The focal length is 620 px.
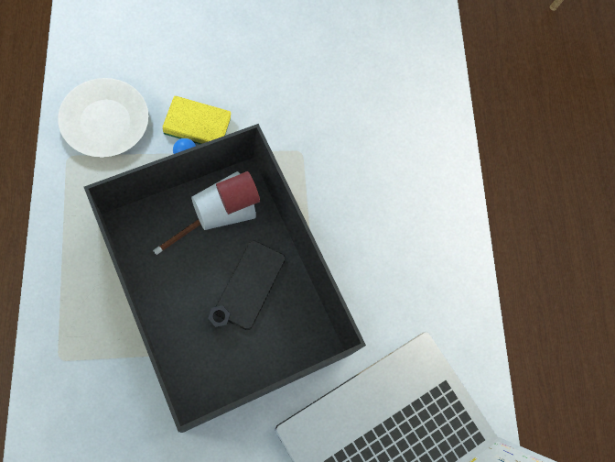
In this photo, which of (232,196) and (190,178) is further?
(190,178)

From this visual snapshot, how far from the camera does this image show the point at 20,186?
78.23 inches

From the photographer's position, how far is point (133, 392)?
0.979 metres

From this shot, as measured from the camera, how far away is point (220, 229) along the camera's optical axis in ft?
3.548

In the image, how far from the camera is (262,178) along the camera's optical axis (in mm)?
1123

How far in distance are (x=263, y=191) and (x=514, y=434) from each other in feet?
1.944

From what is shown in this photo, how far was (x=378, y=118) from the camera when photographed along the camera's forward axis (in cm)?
120.0

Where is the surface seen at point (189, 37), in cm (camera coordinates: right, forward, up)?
(-23.0, 120.1, 37.9)

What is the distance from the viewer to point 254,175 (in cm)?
112.3

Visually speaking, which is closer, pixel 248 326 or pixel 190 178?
pixel 248 326

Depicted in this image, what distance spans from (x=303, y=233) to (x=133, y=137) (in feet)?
1.204

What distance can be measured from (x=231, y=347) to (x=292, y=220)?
234 mm

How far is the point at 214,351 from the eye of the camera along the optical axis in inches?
39.92

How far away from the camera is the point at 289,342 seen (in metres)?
1.036

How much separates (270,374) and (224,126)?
449 millimetres

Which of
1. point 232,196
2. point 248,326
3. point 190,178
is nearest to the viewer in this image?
point 232,196

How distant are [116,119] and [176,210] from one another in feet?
0.687

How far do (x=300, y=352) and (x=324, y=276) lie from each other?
145mm

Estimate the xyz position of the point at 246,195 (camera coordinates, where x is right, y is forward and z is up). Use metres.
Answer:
(-0.096, 0.969, 0.055)

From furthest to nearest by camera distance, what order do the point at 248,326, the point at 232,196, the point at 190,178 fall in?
the point at 190,178, the point at 248,326, the point at 232,196

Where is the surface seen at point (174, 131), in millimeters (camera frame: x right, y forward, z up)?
(-241, 1107, 179)

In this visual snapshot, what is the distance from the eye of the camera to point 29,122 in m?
2.062
